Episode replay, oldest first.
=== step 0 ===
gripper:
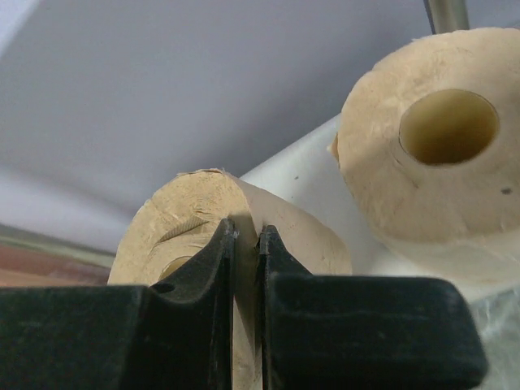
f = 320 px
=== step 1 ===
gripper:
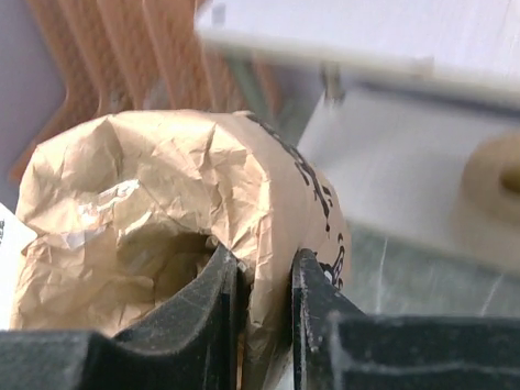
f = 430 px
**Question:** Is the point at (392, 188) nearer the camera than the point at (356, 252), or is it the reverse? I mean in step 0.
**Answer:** the point at (392, 188)

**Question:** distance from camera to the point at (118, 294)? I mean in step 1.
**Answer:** roughly 5.9 in

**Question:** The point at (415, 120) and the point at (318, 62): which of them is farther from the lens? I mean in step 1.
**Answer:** the point at (415, 120)

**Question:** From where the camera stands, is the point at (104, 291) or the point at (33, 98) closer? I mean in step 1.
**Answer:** the point at (104, 291)

